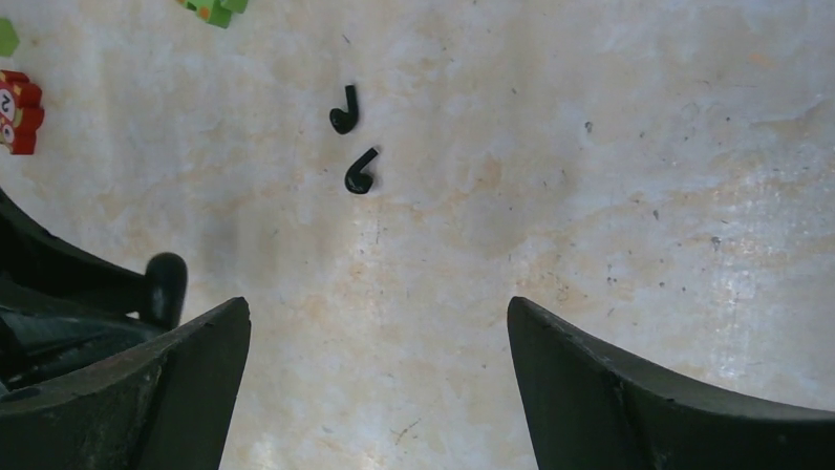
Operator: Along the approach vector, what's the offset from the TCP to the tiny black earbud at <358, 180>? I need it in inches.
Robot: 5 inches along the approach axis.
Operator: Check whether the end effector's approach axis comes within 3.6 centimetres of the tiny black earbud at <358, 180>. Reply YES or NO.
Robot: NO.
